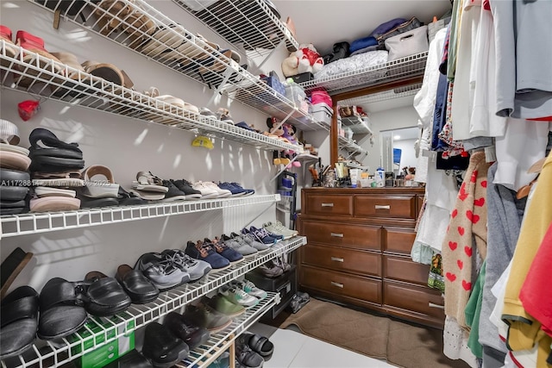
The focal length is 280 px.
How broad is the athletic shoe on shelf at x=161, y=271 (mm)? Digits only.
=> 117
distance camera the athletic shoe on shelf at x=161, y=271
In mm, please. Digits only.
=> 1058
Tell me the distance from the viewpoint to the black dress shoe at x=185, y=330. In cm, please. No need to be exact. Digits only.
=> 113
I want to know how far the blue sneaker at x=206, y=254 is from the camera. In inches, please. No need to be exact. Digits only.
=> 51
